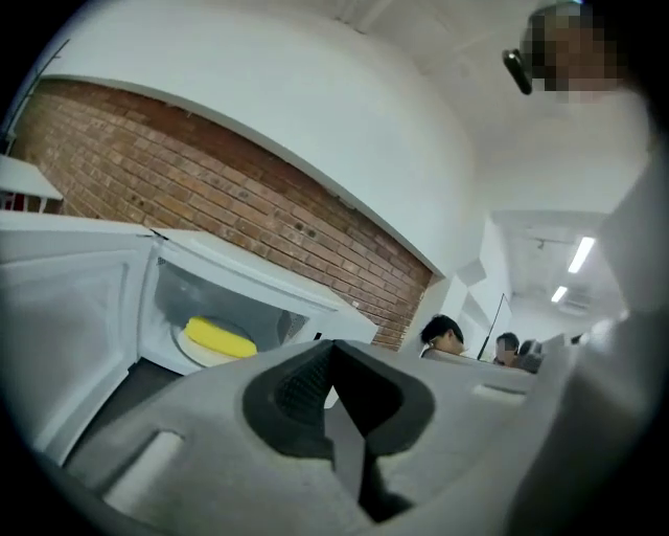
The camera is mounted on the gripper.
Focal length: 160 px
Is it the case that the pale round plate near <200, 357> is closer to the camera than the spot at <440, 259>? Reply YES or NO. YES
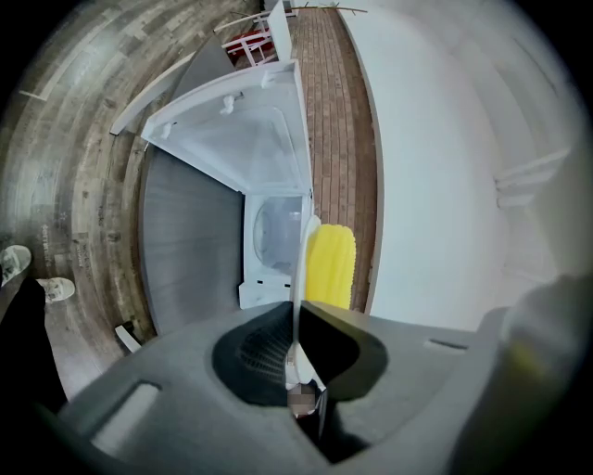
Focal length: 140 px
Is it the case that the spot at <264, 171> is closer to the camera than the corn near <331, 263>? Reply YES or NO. NO
